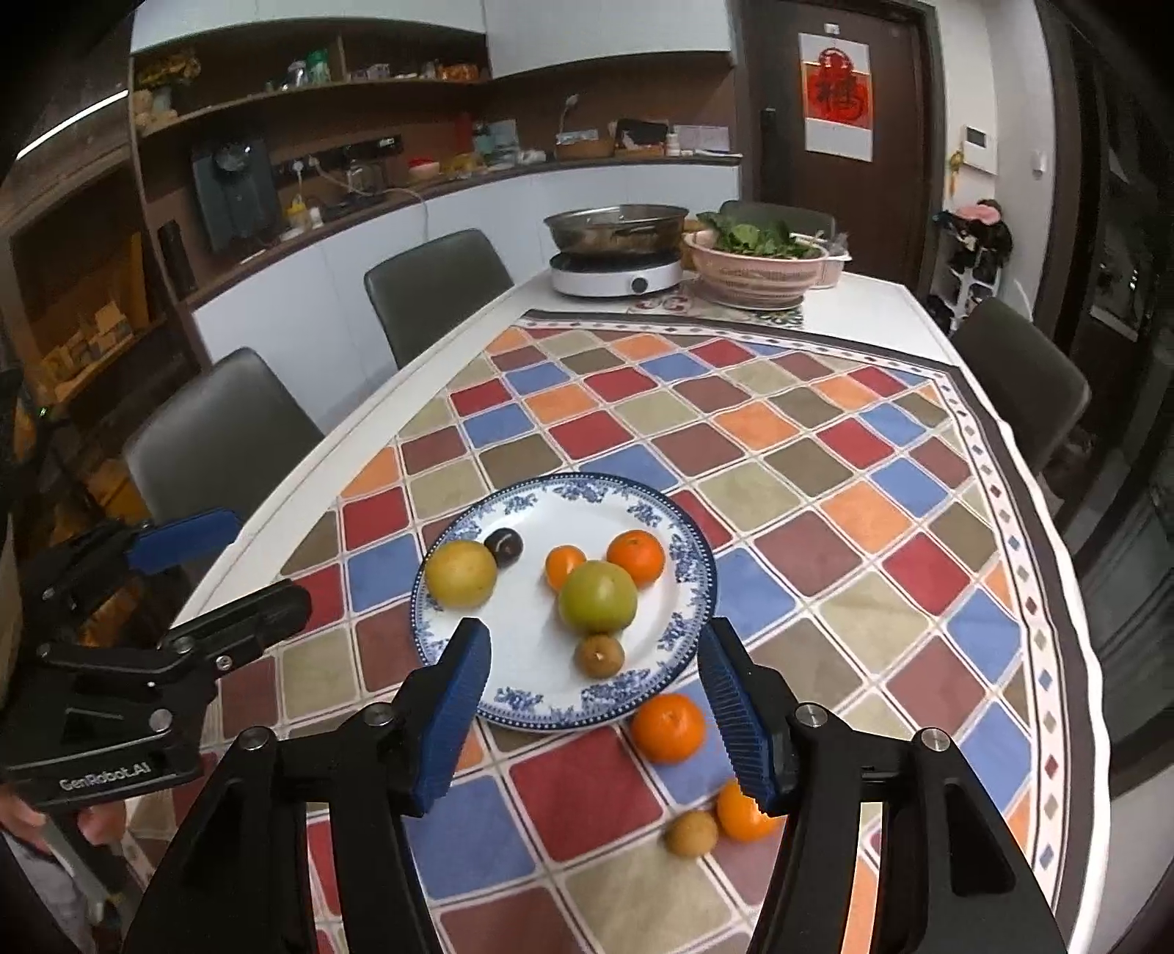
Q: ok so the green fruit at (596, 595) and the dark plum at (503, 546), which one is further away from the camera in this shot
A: dark plum
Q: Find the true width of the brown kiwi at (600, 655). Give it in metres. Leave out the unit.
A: 0.030
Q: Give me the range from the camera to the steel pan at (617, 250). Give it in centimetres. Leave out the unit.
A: 66.5
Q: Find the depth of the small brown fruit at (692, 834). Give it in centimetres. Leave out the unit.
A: 17.5
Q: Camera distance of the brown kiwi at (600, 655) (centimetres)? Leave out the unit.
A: 25.1
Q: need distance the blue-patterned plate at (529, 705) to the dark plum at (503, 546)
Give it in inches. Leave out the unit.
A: 4.8
